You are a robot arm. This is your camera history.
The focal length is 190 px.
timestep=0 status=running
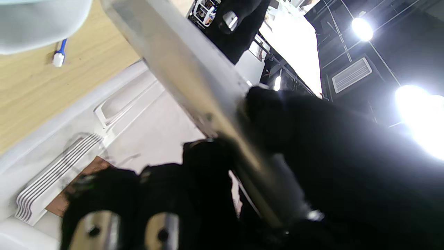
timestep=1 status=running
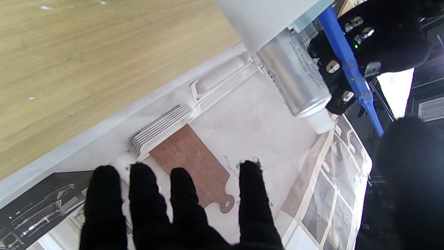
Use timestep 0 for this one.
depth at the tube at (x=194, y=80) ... 9.7cm
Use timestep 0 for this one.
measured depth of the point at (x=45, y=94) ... 38.8cm
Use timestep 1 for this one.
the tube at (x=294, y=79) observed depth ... 15.9cm
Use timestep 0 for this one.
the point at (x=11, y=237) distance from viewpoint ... 37.6cm
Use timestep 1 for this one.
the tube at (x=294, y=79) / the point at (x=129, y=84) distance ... 34.2cm
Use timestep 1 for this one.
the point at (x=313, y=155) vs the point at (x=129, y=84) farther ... the point at (x=313, y=155)
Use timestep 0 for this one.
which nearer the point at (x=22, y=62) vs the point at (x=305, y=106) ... the point at (x=305, y=106)
